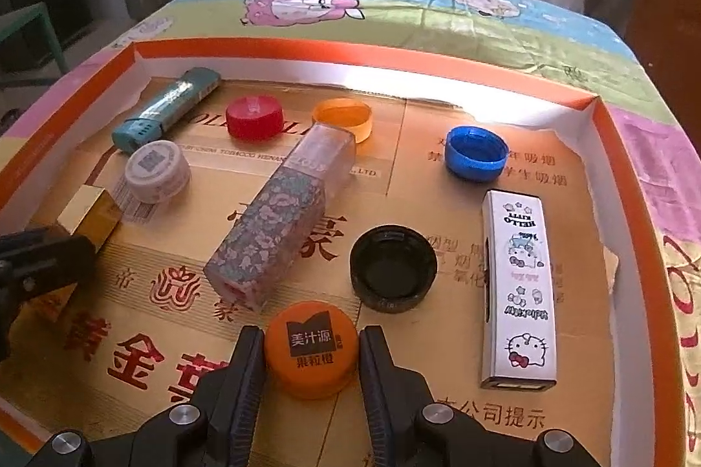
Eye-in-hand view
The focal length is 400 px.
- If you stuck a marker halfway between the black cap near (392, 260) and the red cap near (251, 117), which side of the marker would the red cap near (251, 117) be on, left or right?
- left
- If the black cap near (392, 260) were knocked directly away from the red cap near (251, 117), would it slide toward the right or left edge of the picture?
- right
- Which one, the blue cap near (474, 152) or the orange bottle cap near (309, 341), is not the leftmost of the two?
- the blue cap
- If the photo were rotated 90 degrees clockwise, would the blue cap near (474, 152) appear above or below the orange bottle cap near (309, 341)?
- below
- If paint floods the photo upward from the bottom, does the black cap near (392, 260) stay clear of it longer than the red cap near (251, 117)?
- no
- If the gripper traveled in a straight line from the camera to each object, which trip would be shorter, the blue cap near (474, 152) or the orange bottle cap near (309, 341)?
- the orange bottle cap
